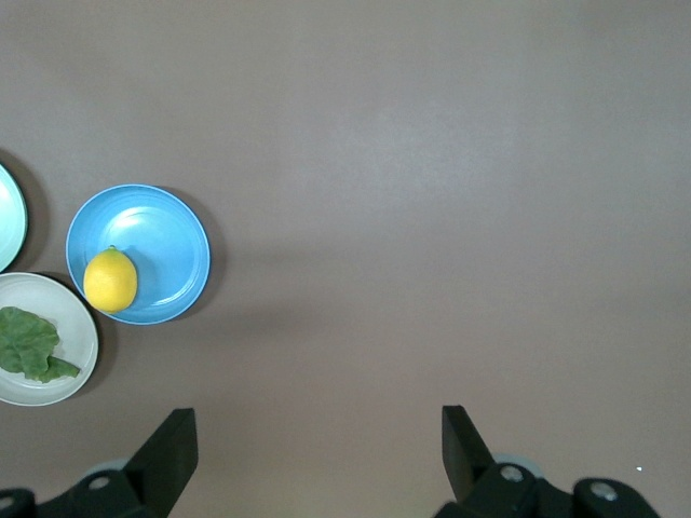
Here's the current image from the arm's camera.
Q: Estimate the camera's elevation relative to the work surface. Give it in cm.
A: 61.2 centimetres
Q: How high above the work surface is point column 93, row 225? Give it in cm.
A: 1.6 centimetres
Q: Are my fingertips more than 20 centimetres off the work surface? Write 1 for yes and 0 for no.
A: 1
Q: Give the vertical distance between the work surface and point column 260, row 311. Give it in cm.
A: 0.0 centimetres
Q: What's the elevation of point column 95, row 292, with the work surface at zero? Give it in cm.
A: 6.9 centimetres
